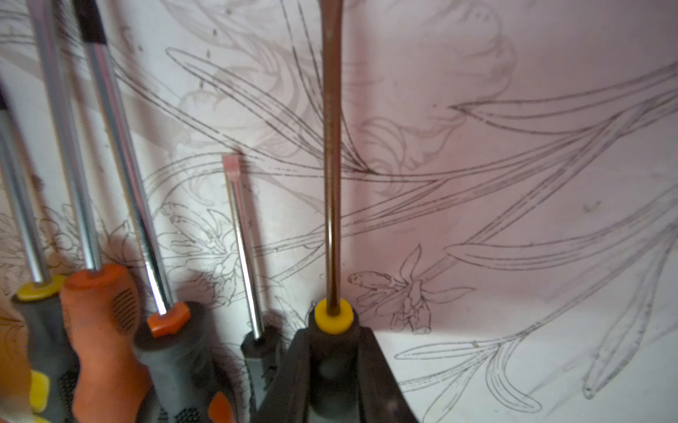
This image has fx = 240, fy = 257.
1. Robot, how far are your fingertips from the screwdriver near 53,357, in cm? Reply in plain English.
Something like 12.1 cm.
